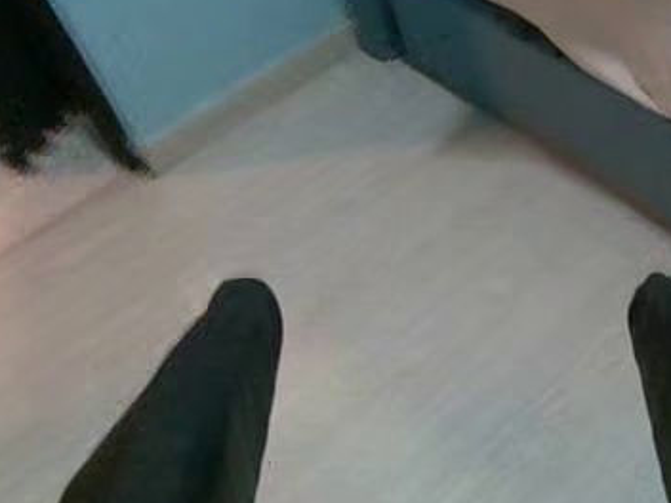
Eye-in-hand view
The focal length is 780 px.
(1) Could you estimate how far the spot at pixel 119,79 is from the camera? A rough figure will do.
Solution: ~113 cm.
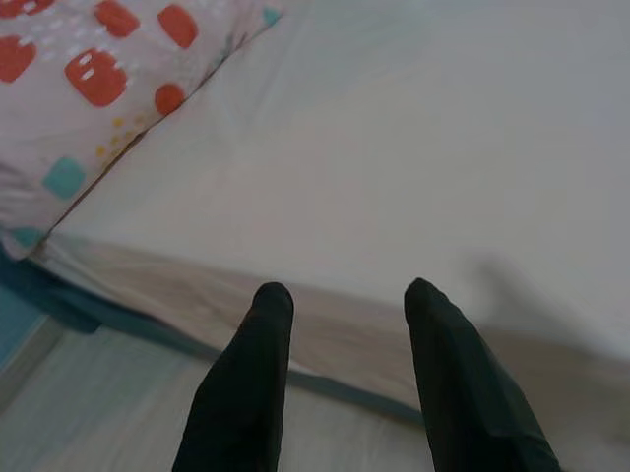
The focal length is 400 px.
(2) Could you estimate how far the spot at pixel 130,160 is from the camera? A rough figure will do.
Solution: ~50 cm.
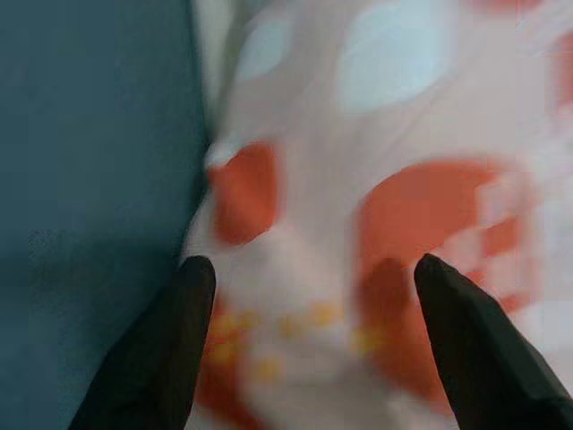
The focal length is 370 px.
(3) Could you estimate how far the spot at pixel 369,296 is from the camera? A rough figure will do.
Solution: ~12 cm.
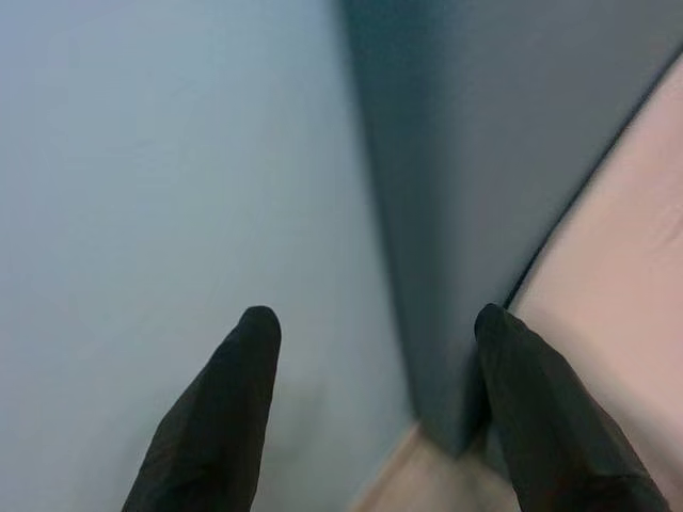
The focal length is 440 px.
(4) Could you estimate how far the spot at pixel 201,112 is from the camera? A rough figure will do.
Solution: ~25 cm.
